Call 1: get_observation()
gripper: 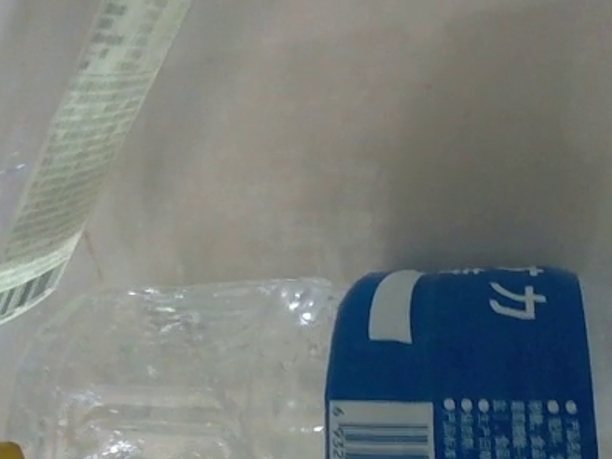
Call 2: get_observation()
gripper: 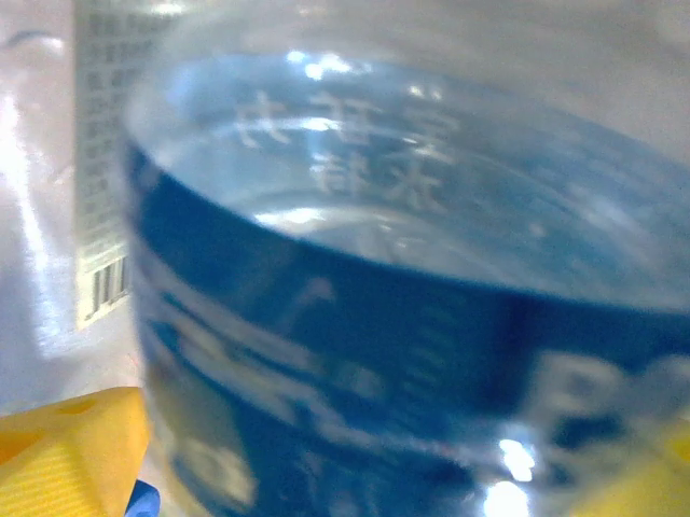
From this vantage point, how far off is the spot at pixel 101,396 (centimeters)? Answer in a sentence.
The depth is 8.4 centimetres.

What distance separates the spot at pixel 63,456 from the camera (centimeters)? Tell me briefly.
6.7 centimetres from the camera.

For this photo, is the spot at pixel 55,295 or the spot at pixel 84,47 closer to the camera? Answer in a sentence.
That would be the spot at pixel 84,47.

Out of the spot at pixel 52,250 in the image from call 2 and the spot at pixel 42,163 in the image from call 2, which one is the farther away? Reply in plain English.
Looks like the spot at pixel 52,250 in the image from call 2.

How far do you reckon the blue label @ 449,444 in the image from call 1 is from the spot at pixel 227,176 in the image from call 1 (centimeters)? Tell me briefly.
About 9.3 centimetres, straight-line.

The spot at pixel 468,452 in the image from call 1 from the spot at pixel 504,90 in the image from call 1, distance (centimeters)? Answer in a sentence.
My estimate is 8.0 centimetres.

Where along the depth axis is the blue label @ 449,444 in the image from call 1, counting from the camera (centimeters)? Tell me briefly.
9.3 centimetres from the camera.

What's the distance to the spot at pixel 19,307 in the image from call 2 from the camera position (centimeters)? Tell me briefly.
Roughly 16.7 centimetres.

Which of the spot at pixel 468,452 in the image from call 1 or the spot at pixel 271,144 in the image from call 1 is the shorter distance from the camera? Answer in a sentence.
The nearer one is the spot at pixel 468,452 in the image from call 1.

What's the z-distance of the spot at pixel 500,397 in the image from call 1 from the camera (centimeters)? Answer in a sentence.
I'd estimate 9.3 centimetres.

